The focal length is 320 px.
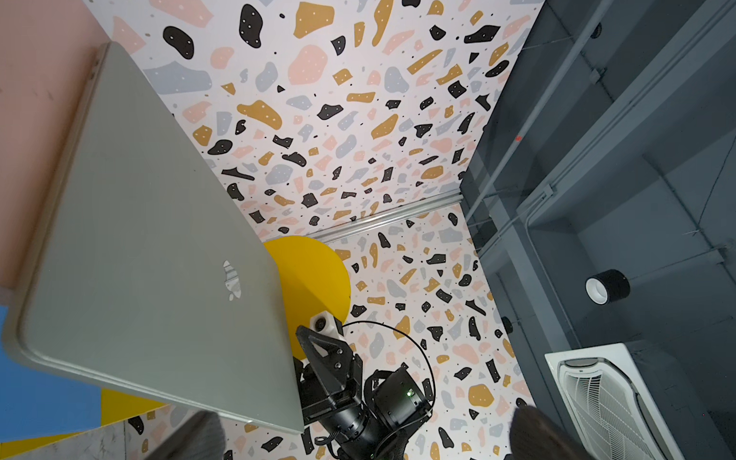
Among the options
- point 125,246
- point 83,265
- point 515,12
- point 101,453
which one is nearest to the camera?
point 83,265

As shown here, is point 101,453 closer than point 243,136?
No

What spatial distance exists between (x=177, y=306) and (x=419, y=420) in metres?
0.340

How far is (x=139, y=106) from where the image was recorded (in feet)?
0.762

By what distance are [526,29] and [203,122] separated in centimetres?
52.5

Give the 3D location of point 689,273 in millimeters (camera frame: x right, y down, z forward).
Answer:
(1938, 248, 1929)

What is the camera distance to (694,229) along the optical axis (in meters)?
1.891

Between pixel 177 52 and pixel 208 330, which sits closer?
pixel 208 330

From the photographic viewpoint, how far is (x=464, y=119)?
678 millimetres

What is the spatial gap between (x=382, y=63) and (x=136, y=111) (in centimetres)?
35.9

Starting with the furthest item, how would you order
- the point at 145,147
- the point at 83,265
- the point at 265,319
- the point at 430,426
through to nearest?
the point at 430,426, the point at 265,319, the point at 145,147, the point at 83,265

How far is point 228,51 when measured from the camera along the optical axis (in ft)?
1.311

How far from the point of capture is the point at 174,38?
36.7 cm

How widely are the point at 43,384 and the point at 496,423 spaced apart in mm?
851

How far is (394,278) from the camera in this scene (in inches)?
34.67

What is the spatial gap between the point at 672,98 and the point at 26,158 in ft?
7.826

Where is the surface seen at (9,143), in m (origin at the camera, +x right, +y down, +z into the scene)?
(-0.149, -0.034, 0.136)

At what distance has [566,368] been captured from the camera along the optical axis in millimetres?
2192

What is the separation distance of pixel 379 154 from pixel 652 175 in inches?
90.98

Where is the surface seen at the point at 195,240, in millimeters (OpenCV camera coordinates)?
(-137, 9, 258)

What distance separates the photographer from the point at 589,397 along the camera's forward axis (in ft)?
6.614

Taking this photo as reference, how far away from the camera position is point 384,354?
823mm

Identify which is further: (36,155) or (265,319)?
(265,319)
